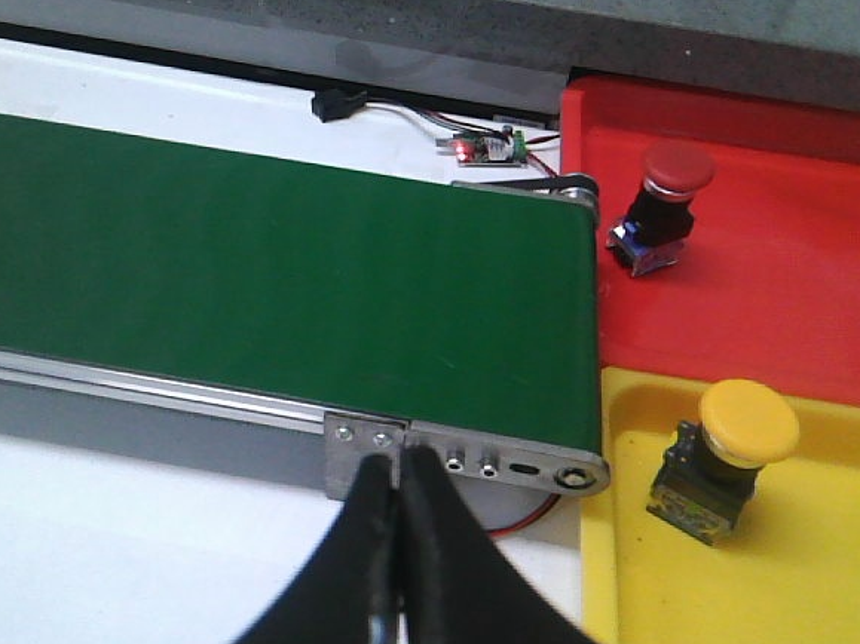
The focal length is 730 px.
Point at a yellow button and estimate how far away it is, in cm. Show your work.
Pixel: (747, 425)
Opposite edges: (735, 378), (764, 464)
Size in the image = √((764 − 735)² + (464 − 378)²) = 91 px
True size ≈ 3.6 cm
Distance from the camera = focal length × true size / size in the image = 730 × 3.6 / 91 = 28.9 cm
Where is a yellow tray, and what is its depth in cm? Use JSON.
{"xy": [798, 609], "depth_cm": 31.5}
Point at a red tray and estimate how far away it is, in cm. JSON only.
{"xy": [768, 312], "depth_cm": 42.7}
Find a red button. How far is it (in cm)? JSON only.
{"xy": [672, 171], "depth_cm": 38.7}
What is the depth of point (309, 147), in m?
0.514
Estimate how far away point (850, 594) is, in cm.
32.1
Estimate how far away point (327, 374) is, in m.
0.300
